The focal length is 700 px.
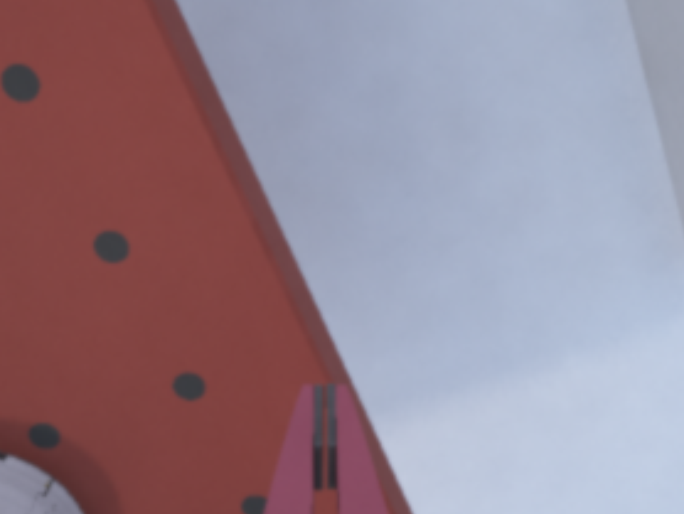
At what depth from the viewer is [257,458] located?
275 mm

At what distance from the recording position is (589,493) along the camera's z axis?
118.8 cm

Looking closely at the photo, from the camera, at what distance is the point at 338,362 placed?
0.921ft

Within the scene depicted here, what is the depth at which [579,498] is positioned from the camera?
119.3 cm

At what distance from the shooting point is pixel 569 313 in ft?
3.42

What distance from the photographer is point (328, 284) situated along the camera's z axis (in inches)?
40.09

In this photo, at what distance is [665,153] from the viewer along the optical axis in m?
0.93
